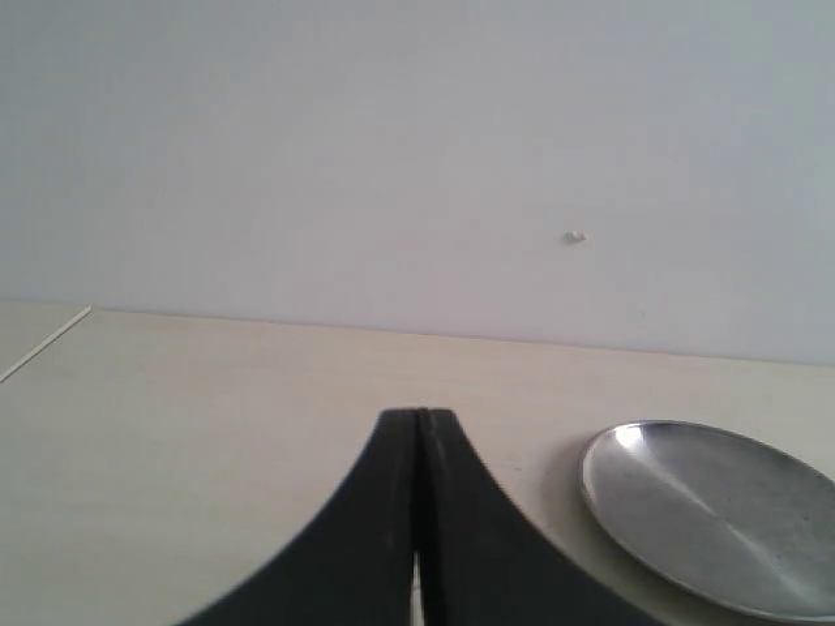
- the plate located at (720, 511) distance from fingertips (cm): 42.9
